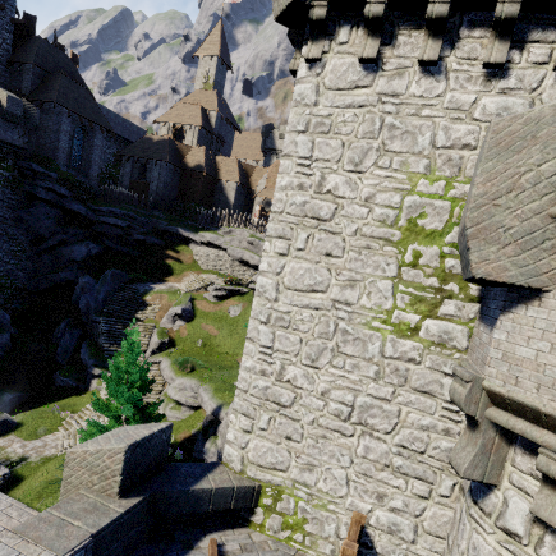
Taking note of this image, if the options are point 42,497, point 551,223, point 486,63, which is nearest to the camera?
point 551,223

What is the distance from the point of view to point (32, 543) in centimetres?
530

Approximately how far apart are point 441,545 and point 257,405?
4.14 m

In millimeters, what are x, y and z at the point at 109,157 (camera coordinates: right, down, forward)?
(-23835, -16572, 60722)

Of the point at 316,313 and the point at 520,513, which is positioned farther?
the point at 316,313

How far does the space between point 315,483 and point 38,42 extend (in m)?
46.8

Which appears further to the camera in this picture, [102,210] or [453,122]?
[102,210]

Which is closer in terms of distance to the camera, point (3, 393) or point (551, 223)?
point (551, 223)

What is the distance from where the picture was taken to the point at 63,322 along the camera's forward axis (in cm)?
3429

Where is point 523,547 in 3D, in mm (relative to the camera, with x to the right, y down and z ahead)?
(3031, 3332, 4640)

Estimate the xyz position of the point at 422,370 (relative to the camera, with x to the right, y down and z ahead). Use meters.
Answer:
(2.52, 1.63, 6.94)

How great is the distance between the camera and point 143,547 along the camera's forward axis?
22.6 ft

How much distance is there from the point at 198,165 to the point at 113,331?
2554 centimetres

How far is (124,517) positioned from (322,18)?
356 inches

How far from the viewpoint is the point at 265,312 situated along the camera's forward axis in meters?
8.02

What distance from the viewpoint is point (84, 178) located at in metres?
41.7

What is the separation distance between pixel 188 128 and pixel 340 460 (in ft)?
174

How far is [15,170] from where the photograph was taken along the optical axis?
35435mm

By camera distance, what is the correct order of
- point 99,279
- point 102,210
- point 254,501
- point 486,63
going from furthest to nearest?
point 102,210 → point 99,279 → point 254,501 → point 486,63

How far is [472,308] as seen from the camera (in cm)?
672

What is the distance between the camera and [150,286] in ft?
124

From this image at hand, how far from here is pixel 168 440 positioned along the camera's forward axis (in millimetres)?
7636

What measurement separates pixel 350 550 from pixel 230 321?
27.4 m
